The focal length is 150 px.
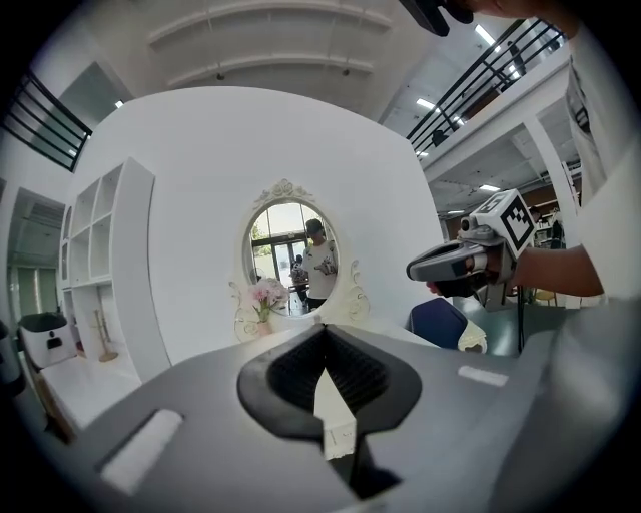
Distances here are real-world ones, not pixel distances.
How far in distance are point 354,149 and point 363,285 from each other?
31.77 inches

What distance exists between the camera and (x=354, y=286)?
722 mm

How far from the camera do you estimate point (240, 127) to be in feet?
2.257

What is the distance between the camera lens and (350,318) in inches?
27.57

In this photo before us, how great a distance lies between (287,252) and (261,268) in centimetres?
14.5

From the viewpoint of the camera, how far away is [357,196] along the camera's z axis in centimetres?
77.9

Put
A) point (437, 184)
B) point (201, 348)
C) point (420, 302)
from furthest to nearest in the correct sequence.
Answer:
1. point (437, 184)
2. point (420, 302)
3. point (201, 348)

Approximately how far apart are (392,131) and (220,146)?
4.007 ft

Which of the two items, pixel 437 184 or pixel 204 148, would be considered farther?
pixel 437 184

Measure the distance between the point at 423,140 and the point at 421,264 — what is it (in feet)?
14.007

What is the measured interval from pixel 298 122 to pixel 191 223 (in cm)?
85.4

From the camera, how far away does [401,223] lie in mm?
833

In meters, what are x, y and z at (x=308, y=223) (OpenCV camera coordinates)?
(-0.067, -0.155, 0.750)

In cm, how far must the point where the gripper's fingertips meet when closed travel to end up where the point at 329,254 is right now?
64.0

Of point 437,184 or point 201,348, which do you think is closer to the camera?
point 201,348

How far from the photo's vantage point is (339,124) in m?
0.822

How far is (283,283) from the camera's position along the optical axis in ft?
2.329

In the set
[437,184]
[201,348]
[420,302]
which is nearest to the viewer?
[201,348]

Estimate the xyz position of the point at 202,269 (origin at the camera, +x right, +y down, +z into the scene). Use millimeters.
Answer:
(-579, 71, 621)

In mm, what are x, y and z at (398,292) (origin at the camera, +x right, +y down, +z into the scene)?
(424, 210, 780)

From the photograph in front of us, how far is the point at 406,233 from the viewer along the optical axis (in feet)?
2.738

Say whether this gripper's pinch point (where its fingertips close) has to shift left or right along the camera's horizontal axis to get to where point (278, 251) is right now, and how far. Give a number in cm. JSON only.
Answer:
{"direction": "left", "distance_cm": 21.9}

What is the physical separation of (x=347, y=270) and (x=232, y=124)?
1106 millimetres

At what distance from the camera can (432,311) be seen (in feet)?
2.525

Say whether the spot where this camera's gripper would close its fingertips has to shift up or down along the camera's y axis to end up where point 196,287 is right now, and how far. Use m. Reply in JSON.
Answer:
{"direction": "down", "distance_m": 0.107}

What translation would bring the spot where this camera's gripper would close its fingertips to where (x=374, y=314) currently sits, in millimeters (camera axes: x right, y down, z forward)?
(260, 256, 620)

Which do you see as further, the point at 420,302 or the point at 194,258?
the point at 420,302
